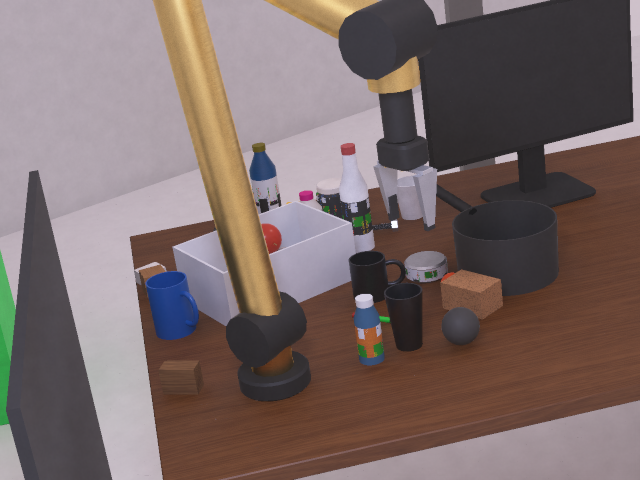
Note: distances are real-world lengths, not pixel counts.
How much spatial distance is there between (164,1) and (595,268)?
1003 millimetres

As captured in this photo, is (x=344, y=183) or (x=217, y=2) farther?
(x=217, y=2)

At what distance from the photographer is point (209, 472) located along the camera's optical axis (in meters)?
1.800

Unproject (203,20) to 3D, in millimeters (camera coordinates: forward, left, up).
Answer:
(1808, 179, 337)

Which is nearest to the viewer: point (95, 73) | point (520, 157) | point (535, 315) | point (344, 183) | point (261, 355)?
point (261, 355)

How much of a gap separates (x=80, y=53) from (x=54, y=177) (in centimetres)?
59.1

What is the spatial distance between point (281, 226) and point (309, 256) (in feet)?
0.671

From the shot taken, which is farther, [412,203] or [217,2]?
[217,2]

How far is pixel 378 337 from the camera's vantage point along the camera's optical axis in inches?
79.79

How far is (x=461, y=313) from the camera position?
6.672ft

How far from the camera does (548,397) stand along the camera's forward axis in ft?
6.126

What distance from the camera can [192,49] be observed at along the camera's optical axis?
180.1 cm

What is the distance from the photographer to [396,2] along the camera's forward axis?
1.577 m

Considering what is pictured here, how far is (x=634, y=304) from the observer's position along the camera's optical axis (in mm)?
2116

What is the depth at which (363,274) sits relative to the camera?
2.241 meters

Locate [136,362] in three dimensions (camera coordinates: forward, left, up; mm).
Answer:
(4099, 639, -427)

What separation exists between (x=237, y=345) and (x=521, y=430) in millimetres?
1635
